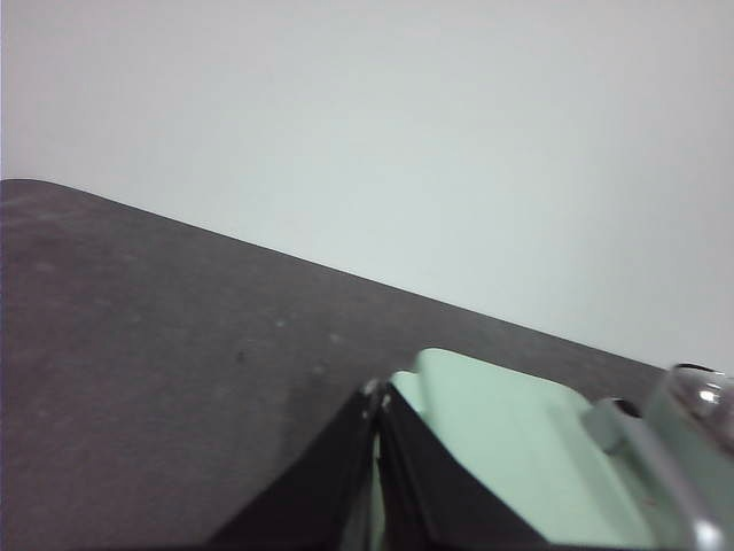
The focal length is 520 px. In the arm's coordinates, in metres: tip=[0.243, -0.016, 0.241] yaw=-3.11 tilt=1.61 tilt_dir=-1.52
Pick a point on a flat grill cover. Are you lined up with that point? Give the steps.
Flat grill cover: pixel (505, 441)
Where the gripper would land if it went straight down: below the picture
Error right in the picture: about 0.132 m
Error up in the picture: about 0.200 m
Picture right, in the arm's axes = (cos(yaw), sin(yaw)) = (cos(-3.11), sin(-3.11)) = (-1.000, -0.032)
Picture up, in the arm's axes = (-sin(yaw), cos(yaw)) = (0.032, -1.000)
Move = error right * picture right + error up * picture up = 0.132 * (-1.000, -0.032) + 0.200 * (0.032, -1.000) = (-0.126, -0.204) m
Target = tip + move = (0.243, -0.016) + (-0.126, -0.204) = (0.117, -0.220) m
Distance to move = sqrt((-0.126)^2 + (-0.204)^2) = 0.240 m
Lined up (within 0.02 m)? 0.240 >= 0.02, so no
